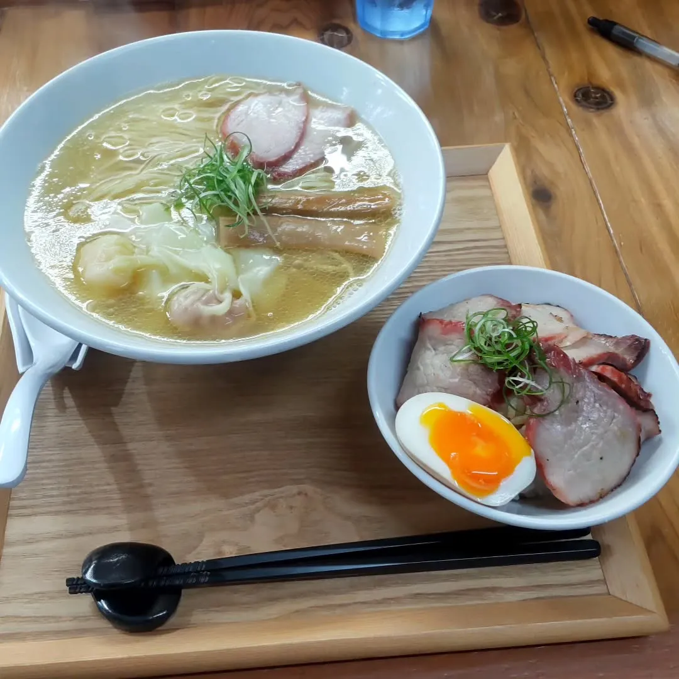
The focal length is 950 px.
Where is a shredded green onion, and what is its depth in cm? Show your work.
Position in the image: (510, 356)
Endpoints: (472, 314), (557, 408)
Size in pixels = √((557 - 472)² + (408 - 314)²) = 127 px
Actual size ≈ 5.1 cm
Depth = focal length · actual size / size in pixels = 950 · 5.1 / 127 = 38.1 cm
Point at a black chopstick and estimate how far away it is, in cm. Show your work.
Position in the image: (378, 563)
Endpoints: (68, 588), (598, 547)
Size in pixels = √((598 - 68)² + (588 - 547)²) = 532 px
Actual size ≈ 20.3 cm
Depth = focal length · actual size / size in pixels = 950 · 20.3 / 532 = 36.2 cm
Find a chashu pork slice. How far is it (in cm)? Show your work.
Position in the image: (582, 434)
Endpoints: (557, 347), (594, 500)
Size in pixels = √((594 - 557)² + (500 - 347)²) = 157 px
Actual size ≈ 6.1 cm
Depth = focal length · actual size / size in pixels = 950 · 6.1 / 157 = 36.9 cm
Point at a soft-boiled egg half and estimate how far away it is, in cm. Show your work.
Position in the image: (466, 446)
Endpoints: (401, 408), (529, 484)
Size in pixels = √((529 - 401)² + (484 - 408)²) = 149 px
Actual size ≈ 5.7 cm
Depth = focal length · actual size / size in pixels = 950 · 5.7 / 149 = 36.3 cm
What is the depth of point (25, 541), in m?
0.368
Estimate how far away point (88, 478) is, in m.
0.383
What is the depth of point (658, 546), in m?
0.387
